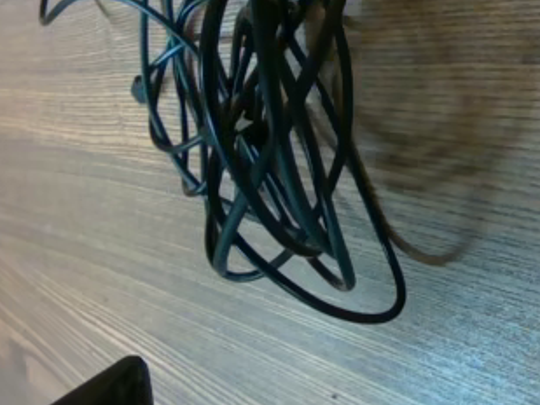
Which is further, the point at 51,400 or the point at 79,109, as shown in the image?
the point at 51,400

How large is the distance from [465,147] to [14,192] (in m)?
0.442

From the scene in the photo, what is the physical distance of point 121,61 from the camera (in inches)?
12.91

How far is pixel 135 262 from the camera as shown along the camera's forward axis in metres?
0.380

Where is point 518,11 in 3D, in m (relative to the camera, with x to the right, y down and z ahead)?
(0.071, -0.055, 0.151)

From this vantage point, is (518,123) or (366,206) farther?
(366,206)

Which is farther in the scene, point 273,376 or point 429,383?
point 273,376

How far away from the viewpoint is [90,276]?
17.36 inches

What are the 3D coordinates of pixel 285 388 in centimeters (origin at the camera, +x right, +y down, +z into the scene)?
(0.9, 9.3, 28.8)

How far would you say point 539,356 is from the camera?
0.574 ft

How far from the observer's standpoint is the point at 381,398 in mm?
237

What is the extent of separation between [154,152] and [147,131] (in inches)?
0.48

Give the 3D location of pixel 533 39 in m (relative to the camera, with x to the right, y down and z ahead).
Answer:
(0.075, -0.046, 0.150)

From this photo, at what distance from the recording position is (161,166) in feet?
1.064

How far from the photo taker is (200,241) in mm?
313

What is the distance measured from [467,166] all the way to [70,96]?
29.0 cm

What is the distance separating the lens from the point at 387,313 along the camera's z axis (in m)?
0.219

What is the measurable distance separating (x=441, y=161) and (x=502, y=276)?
0.141ft

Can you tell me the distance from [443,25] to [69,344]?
44.7 centimetres

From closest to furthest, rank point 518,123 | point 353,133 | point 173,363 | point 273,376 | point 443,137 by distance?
point 518,123, point 443,137, point 353,133, point 273,376, point 173,363

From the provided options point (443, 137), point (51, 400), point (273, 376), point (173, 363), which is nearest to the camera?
point (443, 137)

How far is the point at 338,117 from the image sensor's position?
20.9 centimetres

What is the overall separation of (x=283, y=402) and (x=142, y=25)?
0.206m
